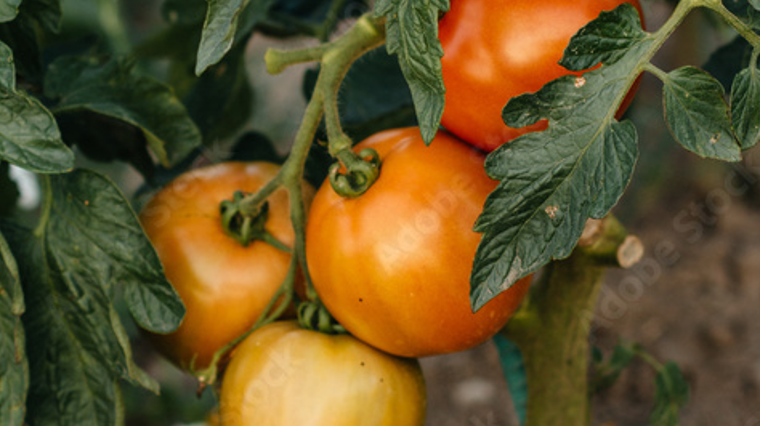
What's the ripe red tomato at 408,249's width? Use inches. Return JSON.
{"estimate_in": 2.8}
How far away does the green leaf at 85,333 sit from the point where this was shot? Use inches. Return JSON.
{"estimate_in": 23.3}
